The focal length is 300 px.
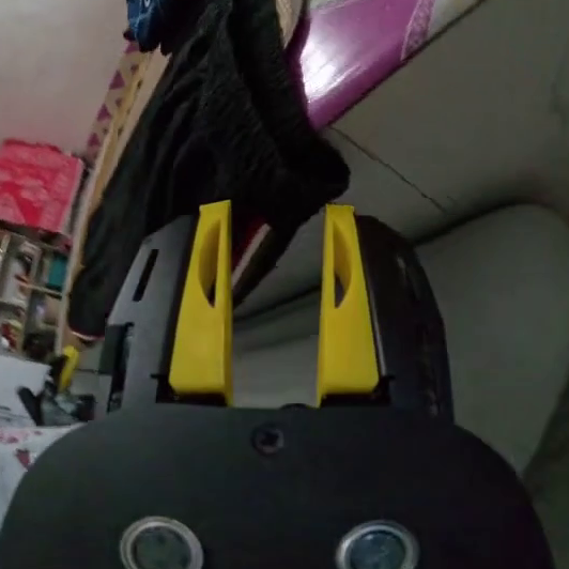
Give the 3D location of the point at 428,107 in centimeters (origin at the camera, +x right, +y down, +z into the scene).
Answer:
(9.2, -10.5, 15.2)

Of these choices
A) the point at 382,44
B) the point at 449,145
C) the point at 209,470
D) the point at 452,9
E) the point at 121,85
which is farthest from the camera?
the point at 121,85

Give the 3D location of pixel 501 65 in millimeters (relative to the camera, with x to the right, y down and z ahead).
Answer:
(131, -117, 117)

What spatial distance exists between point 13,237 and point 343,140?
3.342m

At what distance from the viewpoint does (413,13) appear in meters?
0.112

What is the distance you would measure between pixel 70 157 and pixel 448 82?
3379 millimetres

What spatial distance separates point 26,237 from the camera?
2.289 meters

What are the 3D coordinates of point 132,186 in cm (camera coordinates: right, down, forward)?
(-27.6, -16.4, 47.9)

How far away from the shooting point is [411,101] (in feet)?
0.494

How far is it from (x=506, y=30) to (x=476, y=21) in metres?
0.020

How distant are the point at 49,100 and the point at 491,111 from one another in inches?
120.92

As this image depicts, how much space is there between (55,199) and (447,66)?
320.8 centimetres

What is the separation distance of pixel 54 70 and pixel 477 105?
2.842 metres

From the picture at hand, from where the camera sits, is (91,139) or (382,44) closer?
(382,44)

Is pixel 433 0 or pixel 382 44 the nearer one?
pixel 433 0

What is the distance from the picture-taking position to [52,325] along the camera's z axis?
2.313m

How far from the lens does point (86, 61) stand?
5.145 ft

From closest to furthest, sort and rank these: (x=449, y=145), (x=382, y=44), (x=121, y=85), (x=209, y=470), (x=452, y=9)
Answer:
(x=209, y=470) < (x=452, y=9) < (x=382, y=44) < (x=449, y=145) < (x=121, y=85)

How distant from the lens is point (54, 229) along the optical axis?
2.280m

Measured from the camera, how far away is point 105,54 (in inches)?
61.25

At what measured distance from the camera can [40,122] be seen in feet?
6.454

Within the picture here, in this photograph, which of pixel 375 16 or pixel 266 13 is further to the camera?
pixel 266 13

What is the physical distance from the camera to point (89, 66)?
5.307 feet
